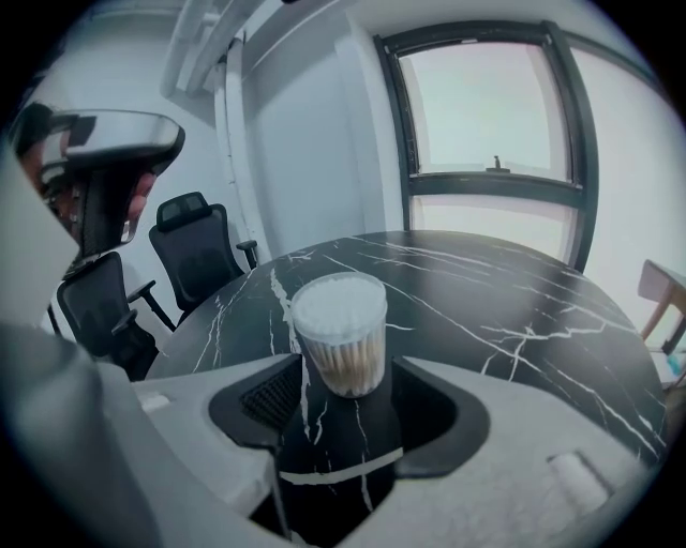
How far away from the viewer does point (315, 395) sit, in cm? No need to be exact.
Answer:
11 cm
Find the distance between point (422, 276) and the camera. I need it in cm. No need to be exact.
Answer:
25 cm
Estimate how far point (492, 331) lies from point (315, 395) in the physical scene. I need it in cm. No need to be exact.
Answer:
18 cm
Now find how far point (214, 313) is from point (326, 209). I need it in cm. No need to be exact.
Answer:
63 cm
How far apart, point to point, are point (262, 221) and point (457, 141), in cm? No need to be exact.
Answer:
108 cm
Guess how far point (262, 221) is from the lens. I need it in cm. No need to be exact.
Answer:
81 cm
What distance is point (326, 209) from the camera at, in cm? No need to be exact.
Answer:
72 cm
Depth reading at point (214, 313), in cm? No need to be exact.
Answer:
24 cm
